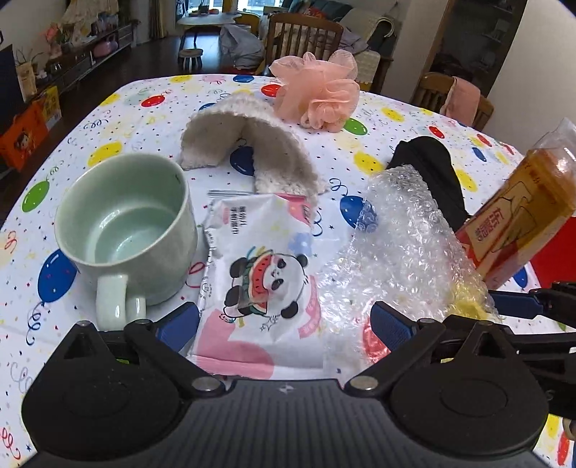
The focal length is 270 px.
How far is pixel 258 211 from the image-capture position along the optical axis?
188mm

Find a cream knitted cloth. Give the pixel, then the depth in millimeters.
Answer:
[275,148], 240 millimeters

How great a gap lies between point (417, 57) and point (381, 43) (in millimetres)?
318

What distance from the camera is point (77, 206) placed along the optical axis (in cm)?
13.1

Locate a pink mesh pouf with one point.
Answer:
[317,94]

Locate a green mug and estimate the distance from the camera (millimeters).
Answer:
(122, 223), 176 millimeters

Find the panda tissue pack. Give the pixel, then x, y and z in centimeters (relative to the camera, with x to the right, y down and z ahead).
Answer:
(259, 274), at (-1.5, 2.1, 16.2)

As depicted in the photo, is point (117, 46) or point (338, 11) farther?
point (117, 46)

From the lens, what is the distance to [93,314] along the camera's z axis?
0.503ft

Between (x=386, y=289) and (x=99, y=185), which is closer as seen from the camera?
(x=99, y=185)

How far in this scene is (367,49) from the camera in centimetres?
142.6

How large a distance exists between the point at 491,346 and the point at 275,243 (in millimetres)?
135

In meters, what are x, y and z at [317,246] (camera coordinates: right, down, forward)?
(0.027, 0.005, 0.220)

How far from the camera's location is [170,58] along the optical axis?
7.904 feet

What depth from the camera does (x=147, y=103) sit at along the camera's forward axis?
1.088 ft

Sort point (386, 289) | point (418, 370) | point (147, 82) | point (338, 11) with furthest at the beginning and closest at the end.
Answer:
point (338, 11) → point (147, 82) → point (386, 289) → point (418, 370)

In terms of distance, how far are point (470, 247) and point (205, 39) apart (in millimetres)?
4003

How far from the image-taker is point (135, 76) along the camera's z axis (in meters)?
2.044

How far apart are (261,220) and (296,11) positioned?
4101 millimetres

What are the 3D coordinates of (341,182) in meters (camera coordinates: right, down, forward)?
(0.059, -0.060, 0.273)

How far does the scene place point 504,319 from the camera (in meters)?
0.198
